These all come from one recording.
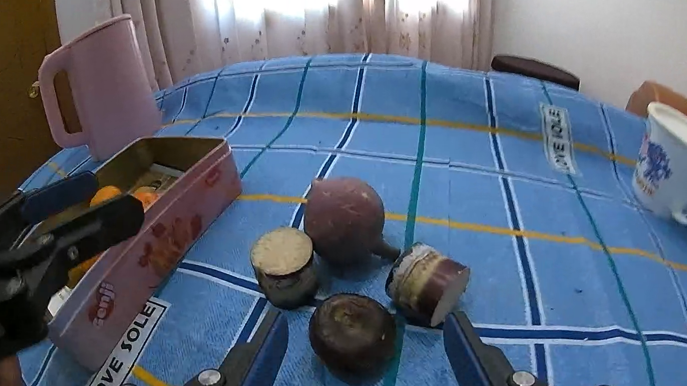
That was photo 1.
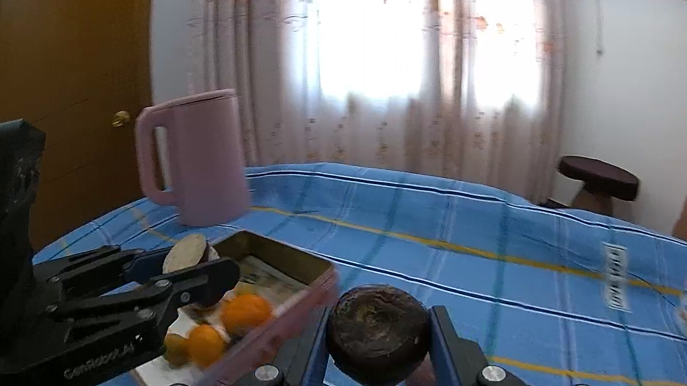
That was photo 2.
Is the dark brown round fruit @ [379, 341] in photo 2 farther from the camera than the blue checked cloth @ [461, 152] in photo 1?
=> Nope.
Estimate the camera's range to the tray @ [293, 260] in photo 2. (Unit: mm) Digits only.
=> 313
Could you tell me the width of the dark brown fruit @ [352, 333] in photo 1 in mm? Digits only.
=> 40
